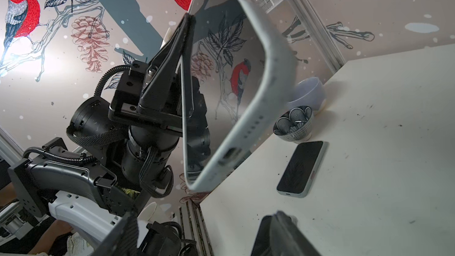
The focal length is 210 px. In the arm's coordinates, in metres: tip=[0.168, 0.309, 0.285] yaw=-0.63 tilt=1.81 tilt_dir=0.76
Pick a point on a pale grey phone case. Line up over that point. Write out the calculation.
Pale grey phone case: at (270, 75)
Spot straight below the gripper: below the image
Error right in the image ~ 0.052 m
Error up in the image ~ -0.031 m, ignoring height (the point only appears above the landing spot because of the viewpoint)
Image right, in the arm's axes = (cos(yaw), sin(yaw)) = (cos(-0.63), sin(-0.63)) = (0.808, -0.589)
Image up, in the arm's axes = (-sin(yaw), cos(yaw)) = (0.589, 0.808)
Move = error right * image right + error up * image up = 0.052 * (0.808, -0.589) + (-0.031) * (0.589, 0.808) = (0.024, -0.056) m
Goal = tip + move = (0.168, 0.309) + (0.024, -0.056) = (0.192, 0.253) m
Length of the move = sqrt(0.024**2 + (-0.056)**2) = 0.061 m
Already lined up (within 0.02 m)? 0.061 >= 0.02, so no
